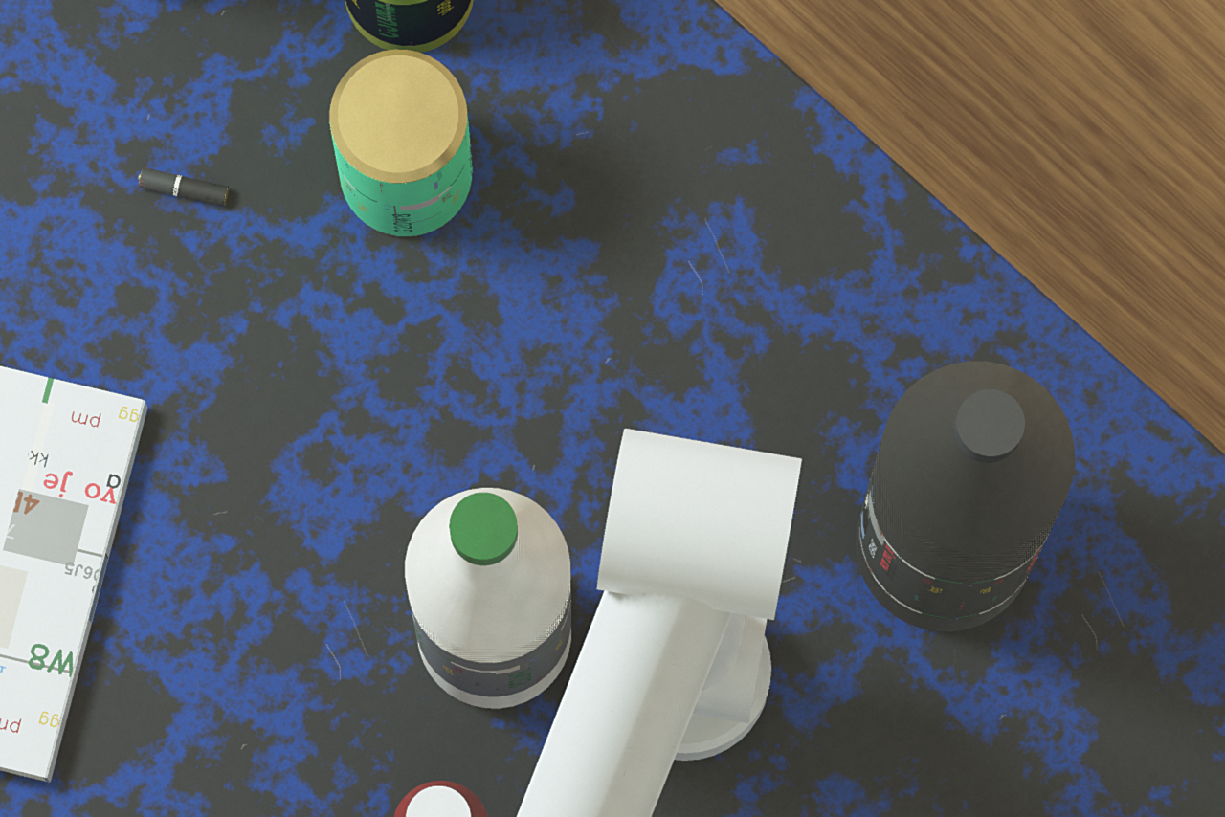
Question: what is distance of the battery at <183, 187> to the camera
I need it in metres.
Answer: about 2.70 metres

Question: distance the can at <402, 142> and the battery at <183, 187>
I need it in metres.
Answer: about 0.16 metres

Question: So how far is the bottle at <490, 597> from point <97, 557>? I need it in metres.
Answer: about 0.29 metres

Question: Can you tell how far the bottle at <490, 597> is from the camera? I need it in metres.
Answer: about 2.44 metres

